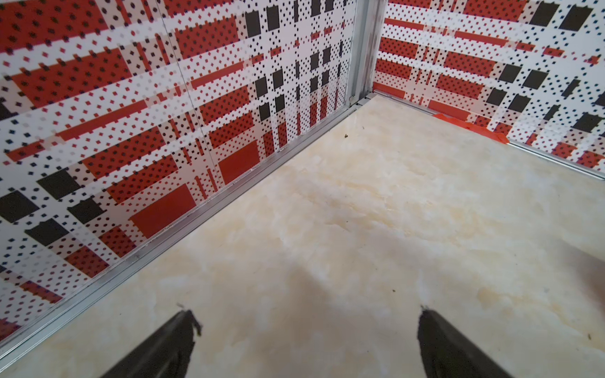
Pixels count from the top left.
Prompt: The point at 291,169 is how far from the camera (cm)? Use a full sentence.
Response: Seen from the camera, the point at 291,169 lies at a depth of 30.7 cm.

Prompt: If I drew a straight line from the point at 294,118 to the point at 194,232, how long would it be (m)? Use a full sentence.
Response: The point at 294,118 and the point at 194,232 are 0.239 m apart.

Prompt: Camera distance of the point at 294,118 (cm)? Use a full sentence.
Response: The depth of the point at 294,118 is 40.2 cm.

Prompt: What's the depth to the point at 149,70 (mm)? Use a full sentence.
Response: From the viewpoint of this photo, the point at 149,70 is 217 mm away.

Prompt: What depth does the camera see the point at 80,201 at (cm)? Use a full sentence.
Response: In camera coordinates, the point at 80,201 has a depth of 22.4 cm.

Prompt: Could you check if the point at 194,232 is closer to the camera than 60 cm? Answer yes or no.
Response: yes

